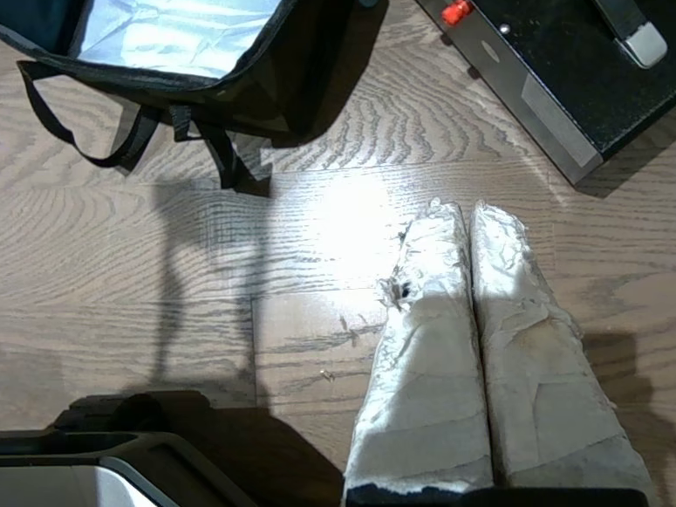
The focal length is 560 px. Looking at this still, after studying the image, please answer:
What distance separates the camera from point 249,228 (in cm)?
64.4

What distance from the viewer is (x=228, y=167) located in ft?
2.110

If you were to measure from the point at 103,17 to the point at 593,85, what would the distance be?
21.76 inches

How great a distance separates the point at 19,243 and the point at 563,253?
61.2 cm

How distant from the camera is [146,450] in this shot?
432 millimetres

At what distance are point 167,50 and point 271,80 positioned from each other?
21.1cm

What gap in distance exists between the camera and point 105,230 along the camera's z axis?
67.6 centimetres

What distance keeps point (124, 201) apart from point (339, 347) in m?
0.296

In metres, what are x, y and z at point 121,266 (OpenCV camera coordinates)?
(-0.239, 0.015, 0.669)

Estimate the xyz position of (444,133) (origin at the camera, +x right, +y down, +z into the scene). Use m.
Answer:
(0.117, -0.131, 0.609)

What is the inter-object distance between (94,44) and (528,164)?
513mm

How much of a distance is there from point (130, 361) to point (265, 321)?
159mm

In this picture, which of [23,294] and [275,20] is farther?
[23,294]

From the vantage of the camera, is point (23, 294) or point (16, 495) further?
point (23, 294)

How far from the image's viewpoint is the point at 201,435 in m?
0.638

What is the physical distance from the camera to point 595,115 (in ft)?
1.430

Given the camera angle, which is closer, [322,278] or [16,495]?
[16,495]

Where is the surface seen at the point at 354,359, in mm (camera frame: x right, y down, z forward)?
(19, 114, 611)

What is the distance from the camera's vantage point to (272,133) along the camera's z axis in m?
0.627

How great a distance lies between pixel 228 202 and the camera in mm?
651

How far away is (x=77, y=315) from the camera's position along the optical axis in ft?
2.217
